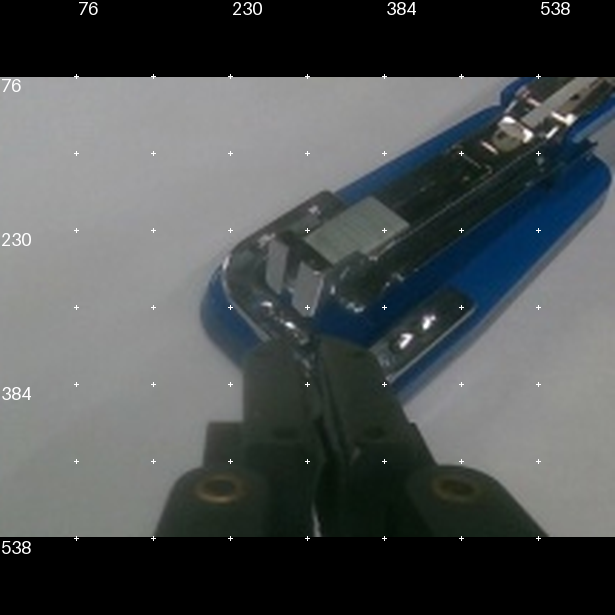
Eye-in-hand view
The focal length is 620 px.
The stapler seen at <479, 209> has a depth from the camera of 169 millimeters.
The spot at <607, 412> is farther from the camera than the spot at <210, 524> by 102 millimeters.
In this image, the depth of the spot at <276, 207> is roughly 195 millimeters.
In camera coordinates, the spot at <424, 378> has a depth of 160 millimeters.
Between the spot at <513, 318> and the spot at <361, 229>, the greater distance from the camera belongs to the spot at <513, 318>.
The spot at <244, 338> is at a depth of 153 millimeters.
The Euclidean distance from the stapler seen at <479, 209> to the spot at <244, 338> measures 70 millimeters.
